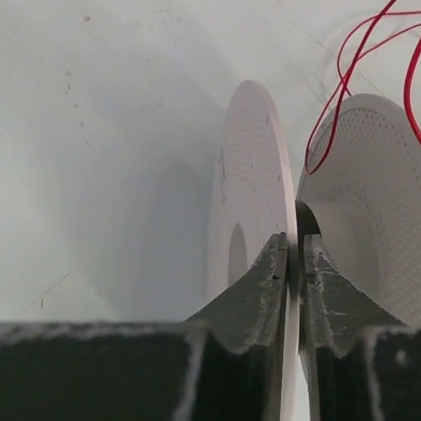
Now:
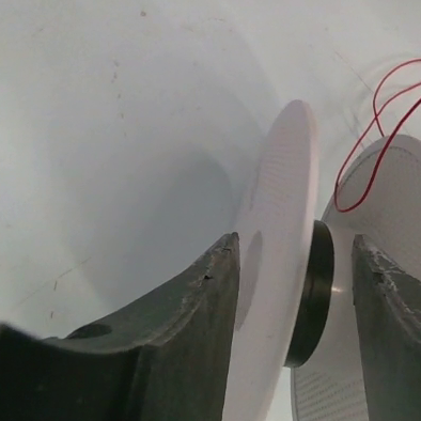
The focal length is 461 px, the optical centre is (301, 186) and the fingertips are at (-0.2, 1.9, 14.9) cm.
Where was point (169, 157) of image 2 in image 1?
[136, 159]
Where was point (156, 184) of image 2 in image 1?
[127, 188]
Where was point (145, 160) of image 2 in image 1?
[113, 166]
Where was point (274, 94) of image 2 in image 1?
[234, 77]
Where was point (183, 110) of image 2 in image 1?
[143, 109]
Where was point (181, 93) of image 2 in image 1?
[138, 92]
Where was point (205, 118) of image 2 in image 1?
[167, 113]
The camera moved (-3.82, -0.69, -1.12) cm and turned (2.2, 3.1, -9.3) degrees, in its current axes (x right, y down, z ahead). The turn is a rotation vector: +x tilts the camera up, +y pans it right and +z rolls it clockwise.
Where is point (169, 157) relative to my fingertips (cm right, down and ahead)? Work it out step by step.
Match in image 1: (136, 159)
Lens distortion: small
With the camera's turn undone = (136, 159) rotated by (-2.2, -3.1, 9.3) degrees = (113, 147)
Shift in x = 113 - 169 = -56 px
Pixels from centre = 113 - 301 = -188 px
Depth = (focal length · move right - pixels from centre · move ahead) / shift = (461 · (-3.82) - (-188) · (-1.12)) / (-56) = (-1761.02 - 210.56) / (-56) = -1971.58 / (-56) = 35.2 cm
Right of the camera = (x - centre x) · depth / focal length = (169 - 301) · 35.2 / 461 = -10.1 cm
Down from the camera = (y - centre y) · depth / focal length = (157 - 186) · 35.2 / 461 = -2.2 cm
Offset = (right, down, depth) - fingertips = (-10.1, -2.2, 35.2) - (-0.2, 1.9, 14.9) = (-9.9, -4.1, 20.3) cm
Is that point where the fingertips would close? no
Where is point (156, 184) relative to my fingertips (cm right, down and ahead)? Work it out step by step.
Match in image 1: (127, 188)
Lens distortion: small
With the camera's turn undone = (127, 188) rotated by (-2.2, -3.1, 9.3) degrees = (99, 175)
Shift in x = 99 - 156 = -57 px
Pixels from centre = 99 - 301 = -202 px
Depth = (focal length · move right - pixels from centre · move ahead) / shift = (461 · (-3.82) - (-202) · (-1.12)) / (-57) = (-1761.02 - 226.24) / (-57) = -1987.26 / (-57) = 34.9 cm
Right of the camera = (x - centre x) · depth / focal length = (156 - 301) · 34.9 / 461 = -11.0 cm
Down from the camera = (y - centre y) · depth / focal length = (184 - 186) · 34.9 / 461 = -0.2 cm
Offset = (right, down, depth) - fingertips = (-11.0, -0.2, 34.9) - (-0.2, 1.9, 14.9) = (-10.8, -2.1, 20.0) cm
Is that point where the fingertips would close? no
